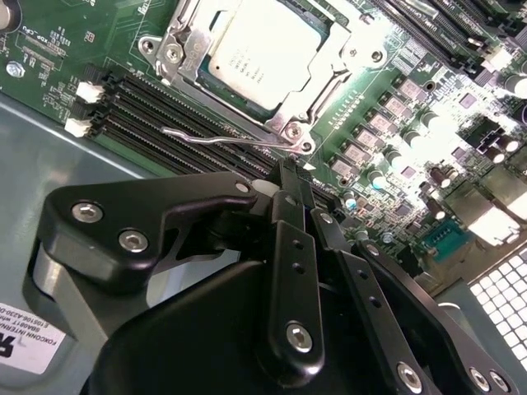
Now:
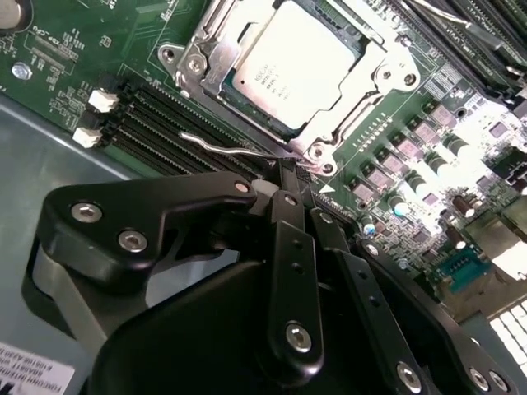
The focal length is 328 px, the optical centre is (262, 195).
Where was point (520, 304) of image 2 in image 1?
[498, 268]
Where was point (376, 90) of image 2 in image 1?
[345, 69]
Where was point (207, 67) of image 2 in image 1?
[183, 55]
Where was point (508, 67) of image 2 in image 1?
[469, 39]
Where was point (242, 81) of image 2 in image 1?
[217, 67]
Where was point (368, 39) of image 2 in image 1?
[332, 21]
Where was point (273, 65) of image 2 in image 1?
[245, 50]
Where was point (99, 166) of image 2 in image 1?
[91, 155]
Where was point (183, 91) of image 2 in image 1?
[163, 80]
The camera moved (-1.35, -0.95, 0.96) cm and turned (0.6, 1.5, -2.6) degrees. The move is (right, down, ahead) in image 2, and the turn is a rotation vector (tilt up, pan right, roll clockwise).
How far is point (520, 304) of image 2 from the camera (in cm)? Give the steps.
Match in image 1: (498, 268)
Lens distortion: small
Corrected for the turn = (498, 268) rotated by (-0.6, -1.5, 2.6) degrees = (482, 281)
Disparity in x = 482 - 520 = -38 px
Pixels from centre = 482 - 262 = 220 px
Depth = (focal length * move right - pixels from centre * move ahead) / disparity = (328 * (-1.35) - 220 * 0.96) / (-38) = (-442.8 - 211.2) / (-38) = -654 / (-38) = 17.2 cm
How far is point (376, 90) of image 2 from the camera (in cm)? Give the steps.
Match in image 1: (345, 69)
Lens distortion: small
Corrected for the turn = (345, 69) rotated by (-0.6, -1.5, 2.6) degrees = (341, 77)
Disparity in x = 341 - 376 = -35 px
Pixels from centre = 341 - 262 = 79 px
Depth = (focal length * move right - pixels from centre * move ahead) / disparity = (328 * (-1.35) - 79 * 0.96) / (-35) = (-442.8 - 75.84) / (-35) = -518.64 / (-35) = 14.8 cm
